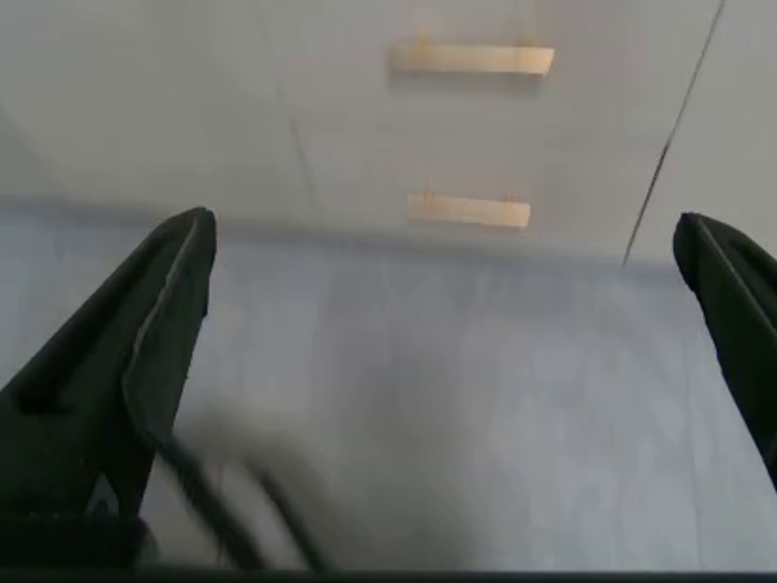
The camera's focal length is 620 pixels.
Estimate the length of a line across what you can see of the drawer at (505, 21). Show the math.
True size ≈ 37.7 cm
Edges: (266, 21), (710, 21)
Size in the image = 710 - 266 = 444 px
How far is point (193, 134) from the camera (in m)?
0.727
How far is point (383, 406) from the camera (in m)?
0.790
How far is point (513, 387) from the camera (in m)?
0.788
